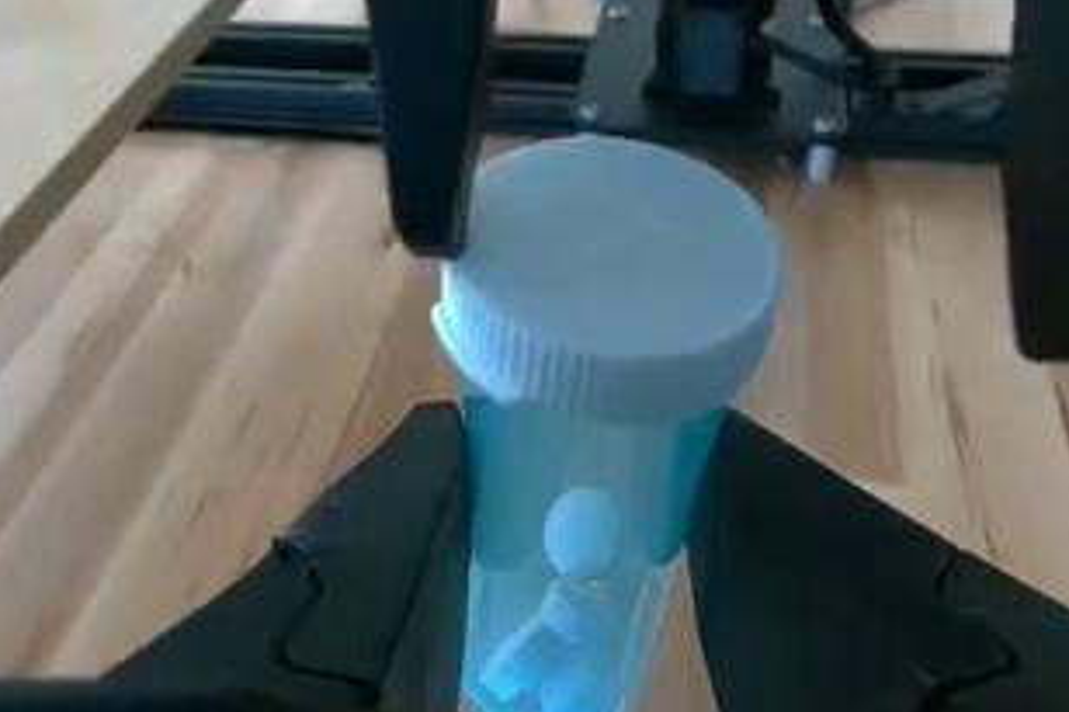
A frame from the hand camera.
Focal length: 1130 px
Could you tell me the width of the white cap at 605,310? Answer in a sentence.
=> Edge to edge, the white cap at 605,310 spans 2.4cm.
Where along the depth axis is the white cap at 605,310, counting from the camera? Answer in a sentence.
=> Measured from the camera, the white cap at 605,310 is 8.5cm away.
